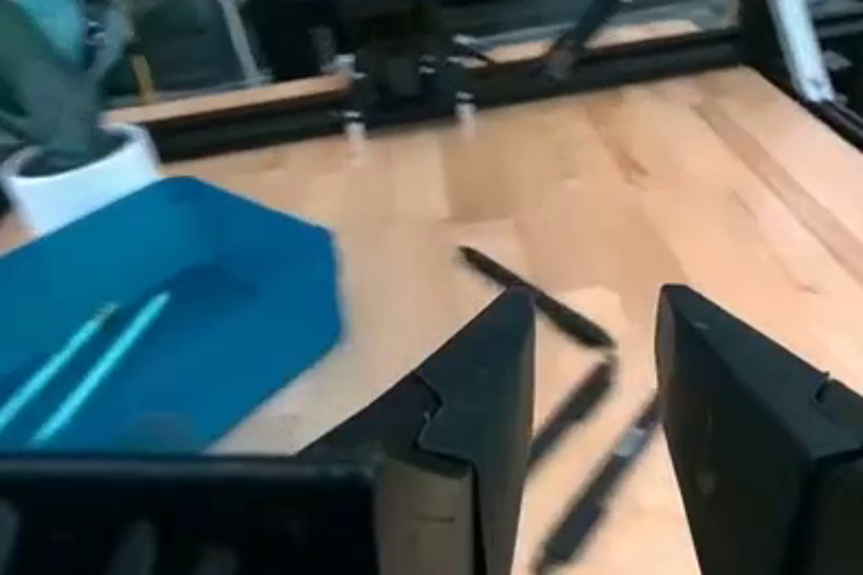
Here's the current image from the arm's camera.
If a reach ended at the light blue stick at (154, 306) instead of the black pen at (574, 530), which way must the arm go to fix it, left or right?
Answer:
right
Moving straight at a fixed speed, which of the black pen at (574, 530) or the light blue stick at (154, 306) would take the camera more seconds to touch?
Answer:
the light blue stick
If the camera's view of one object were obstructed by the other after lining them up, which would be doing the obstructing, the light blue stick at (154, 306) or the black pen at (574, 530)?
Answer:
the black pen
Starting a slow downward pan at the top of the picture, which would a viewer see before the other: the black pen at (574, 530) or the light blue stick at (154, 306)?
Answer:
the light blue stick
